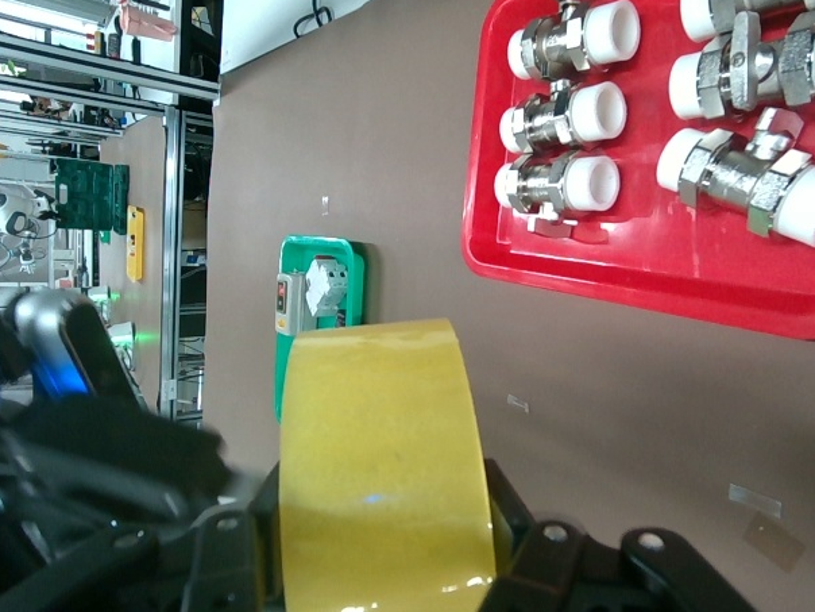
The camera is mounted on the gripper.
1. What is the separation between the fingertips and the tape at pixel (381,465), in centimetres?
Approx. 4.6 centimetres
